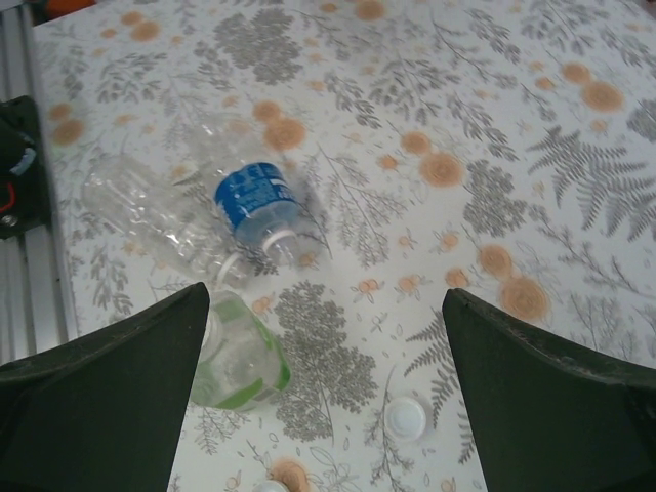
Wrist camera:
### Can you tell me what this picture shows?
It shows a robot gripper's view of some clear plastic bottles and a small white round object on a patterned tablecloth.

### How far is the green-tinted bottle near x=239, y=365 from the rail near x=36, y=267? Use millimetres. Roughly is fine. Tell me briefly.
My estimate is 304 millimeters.

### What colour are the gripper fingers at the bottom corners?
The gripper fingers are black.

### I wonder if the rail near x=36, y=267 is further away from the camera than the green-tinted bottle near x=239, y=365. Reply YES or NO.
YES

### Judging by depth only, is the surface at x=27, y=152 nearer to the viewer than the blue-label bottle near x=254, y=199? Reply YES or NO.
NO

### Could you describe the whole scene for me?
Several clear plastic bottles lie on a pale cloth printed with grey leaves and orange-brown spots, and one of them has a wraparound label. Two dark gripper fingers reach in from the bottom corners, with a small white round item on the cloth between them. A metal rail with a dark device on it runs along the left edge.

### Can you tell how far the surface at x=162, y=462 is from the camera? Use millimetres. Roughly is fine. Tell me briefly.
It's about 110 millimeters away.

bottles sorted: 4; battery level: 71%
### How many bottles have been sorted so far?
So far, 4 bottles have been sorted.

